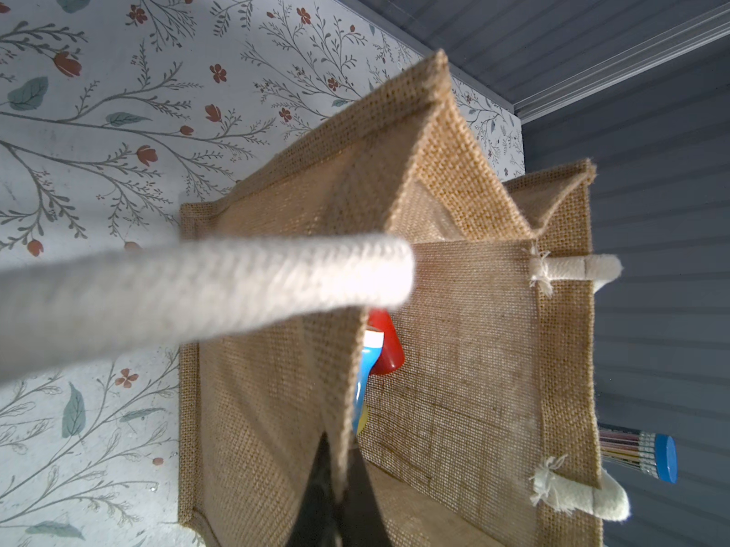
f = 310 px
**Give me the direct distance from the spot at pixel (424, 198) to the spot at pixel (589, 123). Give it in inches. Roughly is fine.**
31 in

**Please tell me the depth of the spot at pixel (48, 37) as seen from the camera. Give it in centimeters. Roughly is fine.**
21 cm

